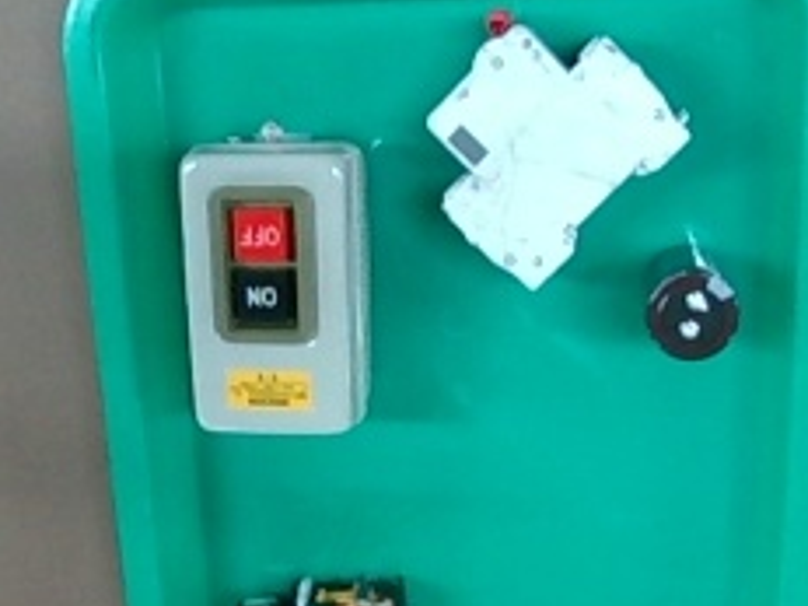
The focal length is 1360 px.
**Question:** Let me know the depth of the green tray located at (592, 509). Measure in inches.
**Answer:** The camera is 20.7 inches from the green tray located at (592, 509).

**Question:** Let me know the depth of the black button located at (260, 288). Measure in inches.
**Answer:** The camera is 18.1 inches from the black button located at (260, 288).

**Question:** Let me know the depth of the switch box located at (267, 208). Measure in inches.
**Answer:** The camera is 17.8 inches from the switch box located at (267, 208).

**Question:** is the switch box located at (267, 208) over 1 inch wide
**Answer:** yes

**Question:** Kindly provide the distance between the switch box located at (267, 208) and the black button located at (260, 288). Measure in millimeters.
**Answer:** Around 27 millimeters.

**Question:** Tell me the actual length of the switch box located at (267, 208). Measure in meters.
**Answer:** Looks like 0.099 meters.

